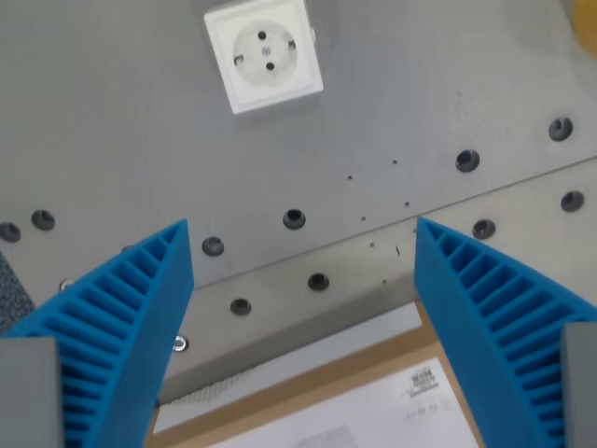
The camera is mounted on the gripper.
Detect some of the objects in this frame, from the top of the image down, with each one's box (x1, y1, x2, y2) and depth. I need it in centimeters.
1. white power socket: [204, 0, 323, 114], 36.7 cm
2. cardboard box: [146, 302, 484, 448], 43.9 cm
3. white paper: [213, 358, 478, 448], 44.2 cm

